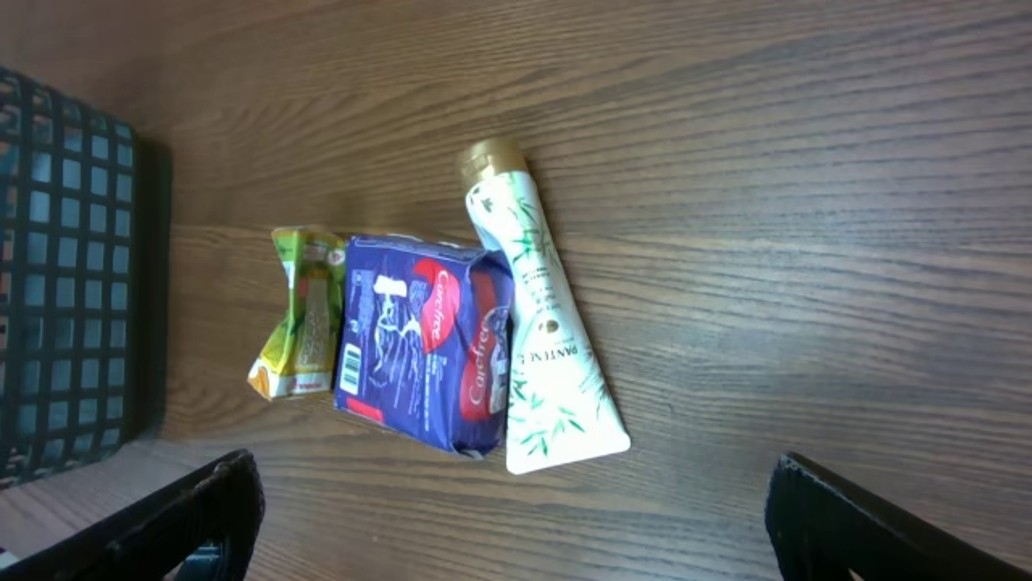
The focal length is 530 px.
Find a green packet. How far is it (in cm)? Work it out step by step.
Pixel: (292, 370)
Endpoints: (288, 395), (311, 229)
Size in the image = √((311 - 288)² + (395 - 229)²) = 168 px
Physical size ≈ 13.0 cm
Distance = focal length · physical size / size in the image = 530 · 13.0 / 168 = 41.0 cm
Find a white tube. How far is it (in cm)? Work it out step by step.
Pixel: (565, 430)
Endpoints: (499, 139), (570, 462)
Size in the image = √((570 - 499)² + (462 - 139)²) = 331 px
Physical size ≈ 21.0 cm
Distance = focal length · physical size / size in the image = 530 · 21.0 / 331 = 33.6 cm
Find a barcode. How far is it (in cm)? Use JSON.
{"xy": [352, 354], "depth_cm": 35.8}
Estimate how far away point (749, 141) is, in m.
0.312
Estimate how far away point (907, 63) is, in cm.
28.0
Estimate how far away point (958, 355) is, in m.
0.259
